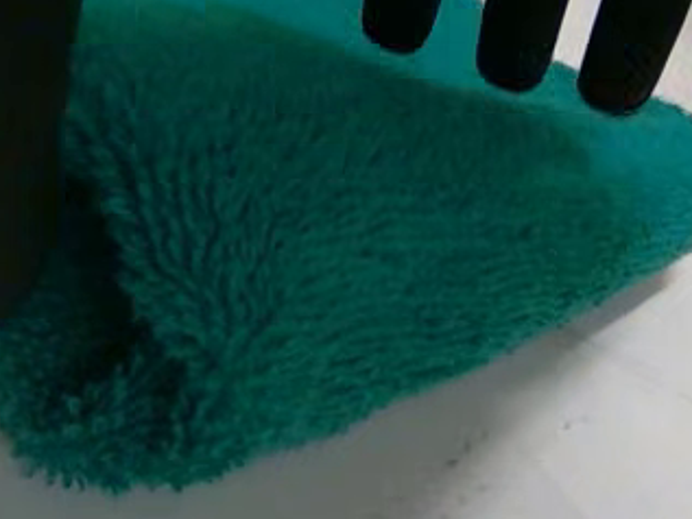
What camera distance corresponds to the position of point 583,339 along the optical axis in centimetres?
21.2

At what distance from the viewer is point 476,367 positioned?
182mm

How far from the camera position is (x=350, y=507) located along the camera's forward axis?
0.14m

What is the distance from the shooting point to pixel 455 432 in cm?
16.8

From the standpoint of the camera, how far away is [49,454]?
124 millimetres

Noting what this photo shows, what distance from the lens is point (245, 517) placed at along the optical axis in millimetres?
133

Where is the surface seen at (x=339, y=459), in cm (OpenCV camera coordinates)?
(-0.1, 3.5, 15.0)

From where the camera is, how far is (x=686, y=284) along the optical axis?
0.865 feet

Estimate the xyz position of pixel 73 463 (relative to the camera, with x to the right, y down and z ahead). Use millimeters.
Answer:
(-39, 29, 124)

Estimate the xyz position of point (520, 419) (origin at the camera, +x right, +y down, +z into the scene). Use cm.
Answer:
(3.7, 3.4, 18.0)

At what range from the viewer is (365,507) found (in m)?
0.15

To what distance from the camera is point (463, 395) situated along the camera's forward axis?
176 millimetres
